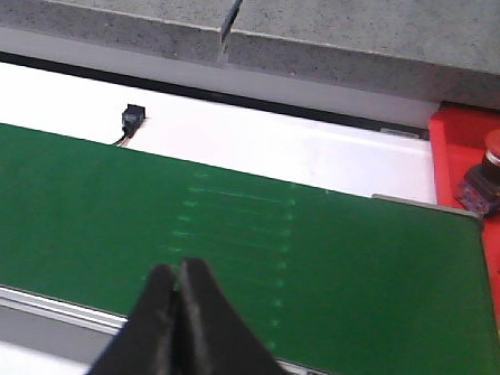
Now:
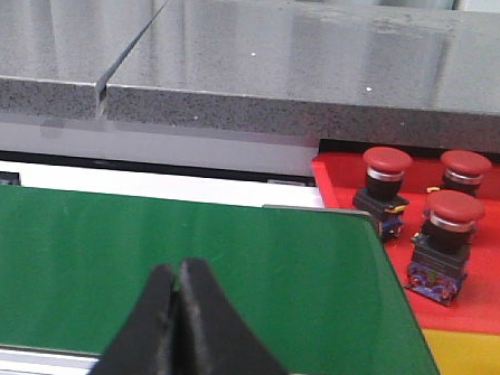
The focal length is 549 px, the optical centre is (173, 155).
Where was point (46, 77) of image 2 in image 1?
[173, 18]
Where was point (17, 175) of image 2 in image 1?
[143, 109]
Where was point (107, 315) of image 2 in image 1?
hidden
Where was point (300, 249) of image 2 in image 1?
[402, 250]
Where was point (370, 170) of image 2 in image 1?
[489, 154]
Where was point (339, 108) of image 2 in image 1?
[470, 73]
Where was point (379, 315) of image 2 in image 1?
[465, 333]
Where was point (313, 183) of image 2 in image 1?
[427, 137]
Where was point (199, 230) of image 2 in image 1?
[310, 218]
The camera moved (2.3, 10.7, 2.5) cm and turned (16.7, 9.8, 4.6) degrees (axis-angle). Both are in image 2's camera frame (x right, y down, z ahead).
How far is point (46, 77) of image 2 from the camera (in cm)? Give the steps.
Match in image 1: (173, 18)
Lens distortion: small
Without the rotation = (173, 18) rotated by (-16.7, -9.8, -4.6) degrees = (74, 184)
Parallax in y = 184 - 77 = 107 px
Pixels from centre = 184 - 155 = 29 px
Depth = (focal length * move down - pixels from centre * move ahead) / parallax = (549 * 10.7 - 29 * 2.5) / 107 = (5874.3 - 72.5) / 107 = 5801.8 / 107 = 54.2 cm
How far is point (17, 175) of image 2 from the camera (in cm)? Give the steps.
Match in image 1: (143, 109)
Lens distortion: small
Without the rotation = (143, 109) rotated by (-16.7, -9.8, -4.6) degrees = (48, 279)
Parallax in y = 279 - 175 = 104 px
Pixels from centre = 279 - 155 = 124 px
Depth = (focal length * move down - pixels from centre * move ahead) / parallax = (549 * 10.7 - 124 * 2.5) / 104 = (5874.3 - 310) / 104 = 5564.3 / 104 = 53.5 cm
